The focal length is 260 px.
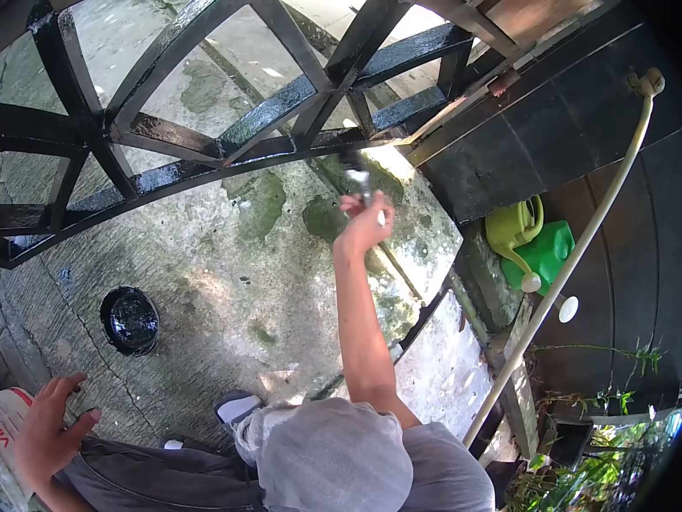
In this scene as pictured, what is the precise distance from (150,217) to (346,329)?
0.465m

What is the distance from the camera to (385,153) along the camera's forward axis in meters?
0.595

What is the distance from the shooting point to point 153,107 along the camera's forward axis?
451mm

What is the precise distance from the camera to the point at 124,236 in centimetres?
42.9

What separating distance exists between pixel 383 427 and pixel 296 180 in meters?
0.479

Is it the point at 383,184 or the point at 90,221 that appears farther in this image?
the point at 383,184

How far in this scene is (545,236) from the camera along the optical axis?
653mm

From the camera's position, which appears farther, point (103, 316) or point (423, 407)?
point (423, 407)

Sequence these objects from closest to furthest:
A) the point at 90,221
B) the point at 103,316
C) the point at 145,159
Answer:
the point at 90,221, the point at 103,316, the point at 145,159

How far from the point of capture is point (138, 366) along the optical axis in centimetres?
41.3

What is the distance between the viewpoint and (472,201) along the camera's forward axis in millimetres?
621

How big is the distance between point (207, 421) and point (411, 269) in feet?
1.961

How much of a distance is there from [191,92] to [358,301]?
0.617m

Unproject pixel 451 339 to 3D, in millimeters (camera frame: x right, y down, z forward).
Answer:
(385, 285, 814)

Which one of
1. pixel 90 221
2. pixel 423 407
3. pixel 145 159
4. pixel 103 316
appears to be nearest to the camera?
pixel 90 221

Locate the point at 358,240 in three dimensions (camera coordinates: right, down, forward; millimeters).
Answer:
(28, -24, 407)

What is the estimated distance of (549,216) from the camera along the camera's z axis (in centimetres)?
83.3

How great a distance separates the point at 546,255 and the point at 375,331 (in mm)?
643

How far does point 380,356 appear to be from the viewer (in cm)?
39.3

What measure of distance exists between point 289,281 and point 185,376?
318 millimetres

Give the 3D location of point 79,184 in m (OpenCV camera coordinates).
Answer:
(-0.649, -0.184, 0.390)

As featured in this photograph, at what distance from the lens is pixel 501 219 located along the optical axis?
2.309 feet
